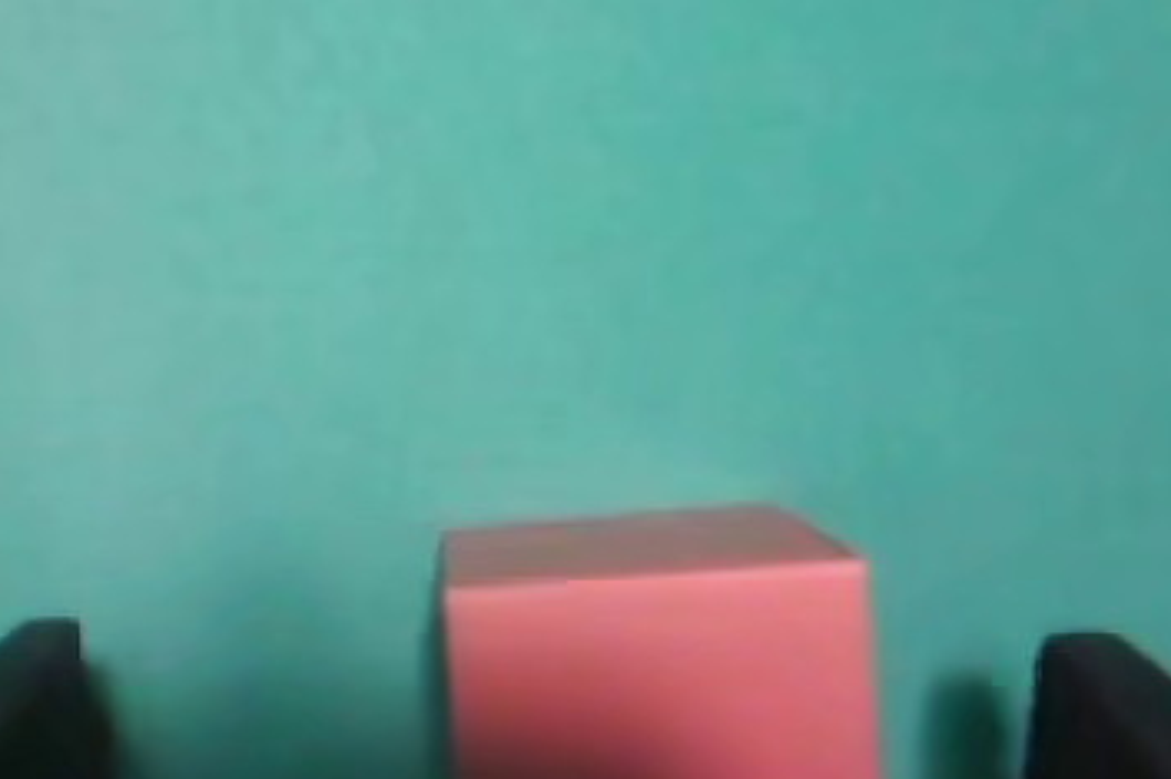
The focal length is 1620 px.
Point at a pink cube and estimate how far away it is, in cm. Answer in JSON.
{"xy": [658, 671], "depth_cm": 11.6}
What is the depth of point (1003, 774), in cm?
14.8
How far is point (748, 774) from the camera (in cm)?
11.6
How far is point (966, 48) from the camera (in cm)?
14.9
